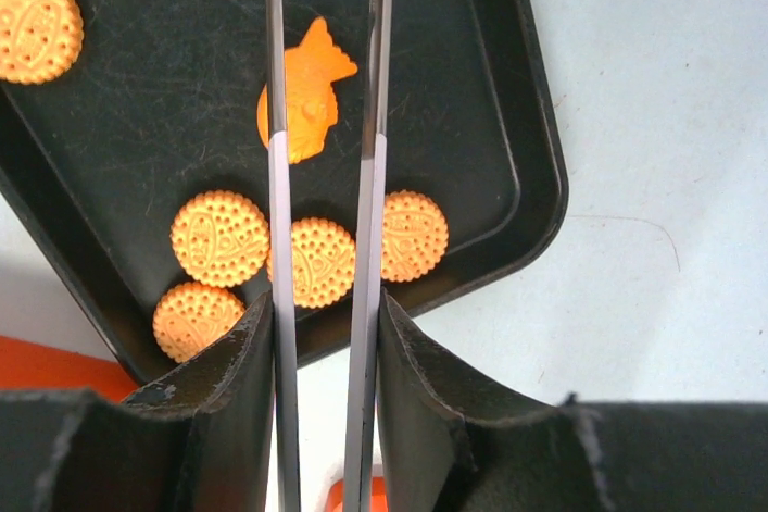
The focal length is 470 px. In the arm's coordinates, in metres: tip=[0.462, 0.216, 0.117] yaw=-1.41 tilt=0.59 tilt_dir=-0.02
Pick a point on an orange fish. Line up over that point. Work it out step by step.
Orange fish: pixel (319, 65)
Going straight down, the gripper lands at: (306, 231)
Offset right in the image ~ 0.006 m
Offset up in the image ~ 0.077 m
Image right, in the arm's axes = (cos(yaw), sin(yaw)) = (cos(-1.41), sin(-1.41)) = (0.160, -0.987)
Image up, in the arm's axes = (-sin(yaw), cos(yaw)) = (0.987, 0.160)
Move = offset right * image right + offset up * image up = 0.006 * (0.160, -0.987) + 0.077 * (0.987, 0.160) = (0.077, 0.006) m
Goal = tip + move = (0.462, 0.216) + (0.077, 0.006) = (0.539, 0.222) m
Distance to move = sqrt(0.077**2 + 0.006**2) = 0.077 m
Lined up already (within 0.02 m)? 0.077 >= 0.02, so no
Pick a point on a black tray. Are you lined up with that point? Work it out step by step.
Black tray: pixel (102, 145)
Going straight down, the gripper lands at: (306, 231)
Offset right in the image ~ -0.094 m
Offset up in the image ~ 0.043 m
Image right, in the arm's axes = (cos(yaw), sin(yaw)) = (cos(-1.41), sin(-1.41)) = (0.160, -0.987)
Image up, in the arm's axes = (-sin(yaw), cos(yaw)) = (0.987, 0.160)
Move = offset right * image right + offset up * image up = -0.094 * (0.160, -0.987) + 0.043 * (0.987, 0.160) = (0.027, 0.100) m
Goal = tip + move = (0.462, 0.216) + (0.027, 0.100) = (0.489, 0.316) m
Distance to move = sqrt(0.027**2 + 0.100**2) = 0.104 m
Lined up (within 0.02 m)? 0.104 >= 0.02, so no
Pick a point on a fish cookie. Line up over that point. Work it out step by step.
Fish cookie: pixel (19, 34)
Going straight down, the gripper lands at: (306, 231)
Offset right in the image ~ -0.116 m
Offset up in the image ~ 0.088 m
Image right, in the arm's axes = (cos(yaw), sin(yaw)) = (cos(-1.41), sin(-1.41)) = (0.160, -0.987)
Image up, in the arm's axes = (-sin(yaw), cos(yaw)) = (0.987, 0.160)
Move = offset right * image right + offset up * image up = -0.116 * (0.160, -0.987) + 0.088 * (0.987, 0.160) = (0.068, 0.129) m
Goal = tip + move = (0.462, 0.216) + (0.068, 0.129) = (0.530, 0.345) m
Distance to move = sqrt(0.068**2 + 0.129**2) = 0.146 m
Lined up already (within 0.02 m)? 0.146 >= 0.02, so no
